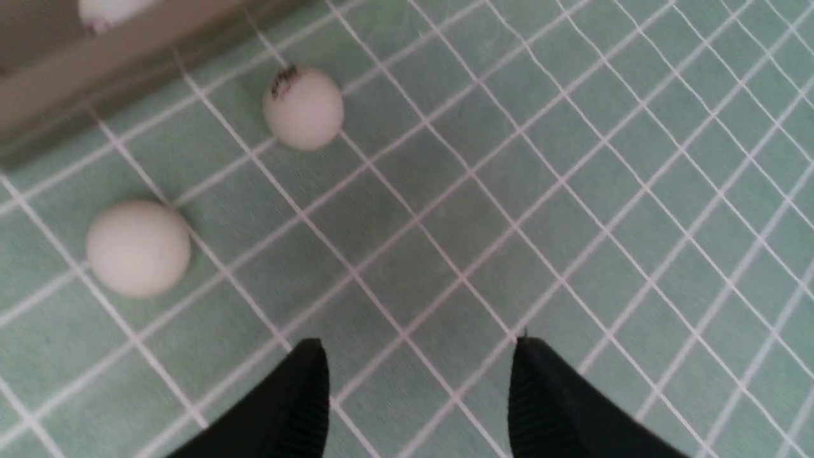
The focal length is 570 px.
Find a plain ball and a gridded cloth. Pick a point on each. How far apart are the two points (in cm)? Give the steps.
Plain ball: pixel (140, 250), depth ≈ 23.4 cm
Gridded cloth: pixel (555, 191), depth ≈ 34.9 cm
Difference in the image plane ≈ 20.1 cm
Depth difference = 34.9 - 23.4 = 11.5 cm
Distance = √(difference in the image plane² + depth difference²) = √(20.1² + 11.5²) = 23.2 cm
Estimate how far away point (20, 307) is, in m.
0.243
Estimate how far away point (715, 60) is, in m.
0.435
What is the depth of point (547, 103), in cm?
36.9
